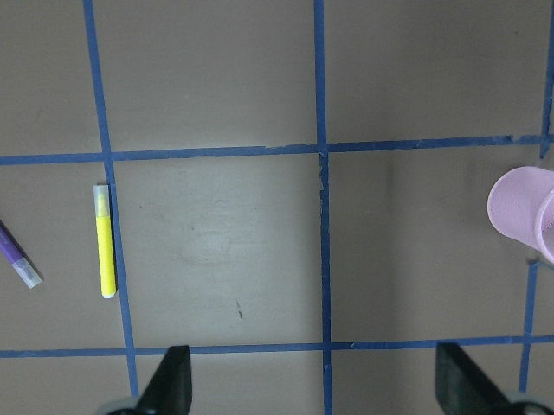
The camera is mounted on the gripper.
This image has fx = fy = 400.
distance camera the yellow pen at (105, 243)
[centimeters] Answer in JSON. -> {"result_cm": 45.9}
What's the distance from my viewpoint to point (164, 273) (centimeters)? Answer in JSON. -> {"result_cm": 47.6}
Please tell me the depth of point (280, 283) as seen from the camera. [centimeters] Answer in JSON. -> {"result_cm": 47.6}
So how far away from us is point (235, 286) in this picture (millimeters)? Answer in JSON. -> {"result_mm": 478}
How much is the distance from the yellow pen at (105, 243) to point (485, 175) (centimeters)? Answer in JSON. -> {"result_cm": 43.5}
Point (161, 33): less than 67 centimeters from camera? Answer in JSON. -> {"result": true}
